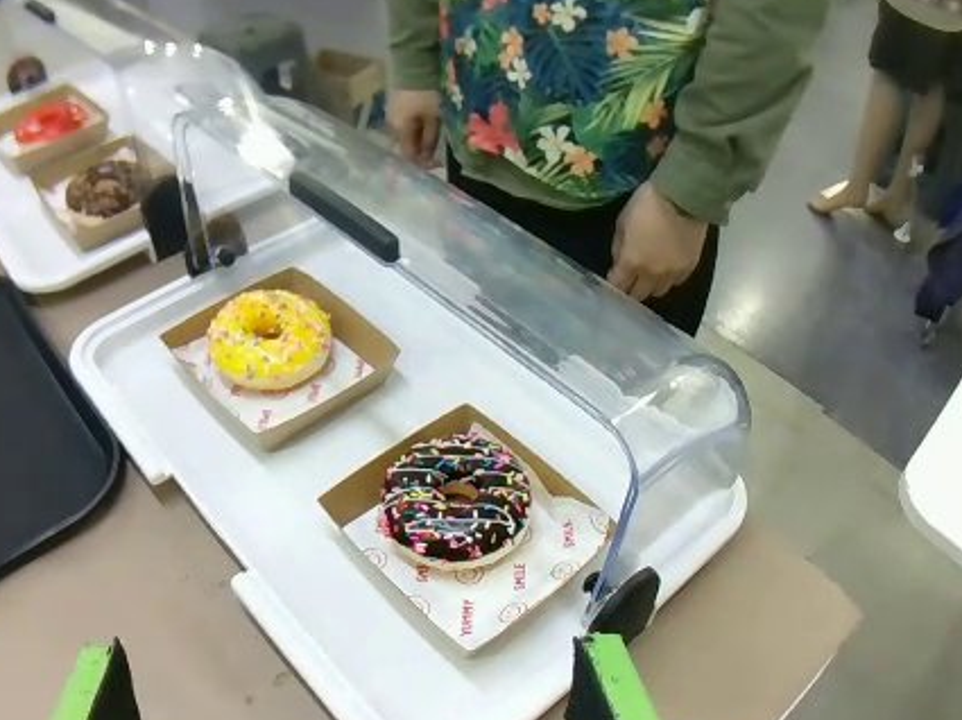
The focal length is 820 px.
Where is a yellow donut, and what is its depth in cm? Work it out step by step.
Location: (270, 338)
Edges: (209, 340), (331, 340)
Size in the image = 331 − 209 = 122 px
True size ≈ 9.3 cm
Depth = focal length × true size / size in the image = 820 × 9.3 / 122 = 62.5 cm
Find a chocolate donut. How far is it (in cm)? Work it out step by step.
Location: (456, 494)
Edges: (383, 502), (530, 502)
Size in the image = 530 − 383 = 147 px
True size ≈ 9.0 cm
Depth = focal length × true size / size in the image = 820 × 9.0 / 147 = 50.2 cm
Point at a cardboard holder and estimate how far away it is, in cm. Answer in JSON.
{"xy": [354, 331], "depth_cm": 63.0}
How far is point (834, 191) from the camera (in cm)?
233.2
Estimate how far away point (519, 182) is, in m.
0.84
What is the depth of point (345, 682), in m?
0.43
